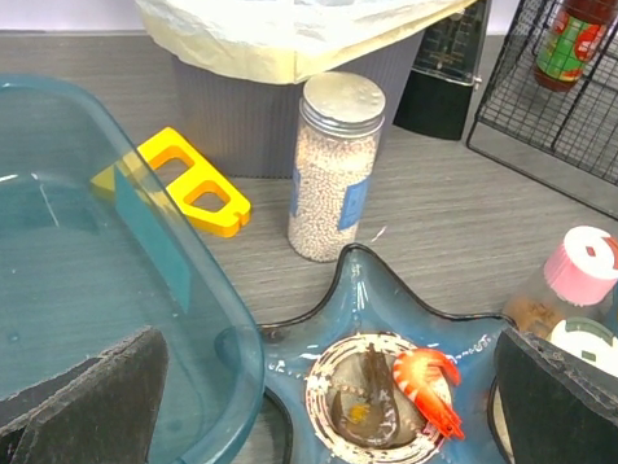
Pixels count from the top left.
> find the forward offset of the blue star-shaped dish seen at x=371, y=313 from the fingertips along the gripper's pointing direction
6.7 in.
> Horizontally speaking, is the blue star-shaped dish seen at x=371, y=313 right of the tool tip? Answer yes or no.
Yes.
